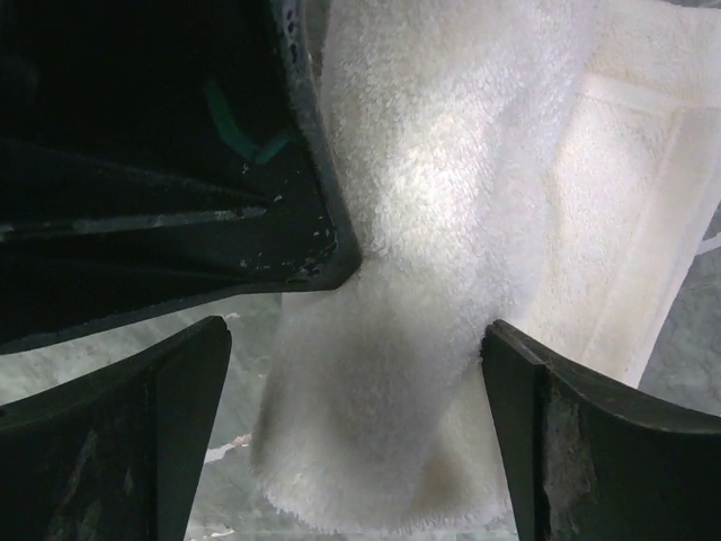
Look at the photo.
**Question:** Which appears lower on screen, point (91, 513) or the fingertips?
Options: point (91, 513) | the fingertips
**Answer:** point (91, 513)

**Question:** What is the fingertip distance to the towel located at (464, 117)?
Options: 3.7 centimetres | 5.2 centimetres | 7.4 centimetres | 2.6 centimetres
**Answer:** 7.4 centimetres

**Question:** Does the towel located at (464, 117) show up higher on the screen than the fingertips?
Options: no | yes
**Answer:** yes

